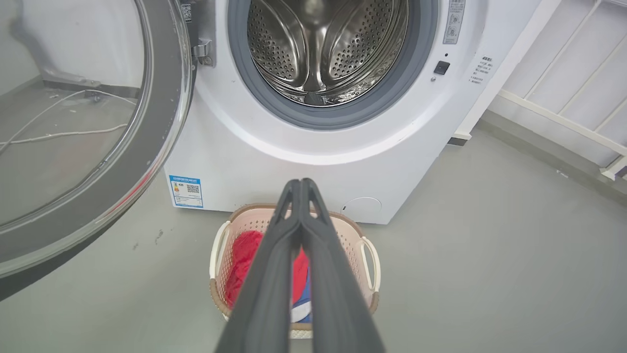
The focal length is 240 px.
To fit around the label seen at 186,185, the fingers should spread 0.07 m.
The scene depth at the label seen at 186,185 is 0.57 m.
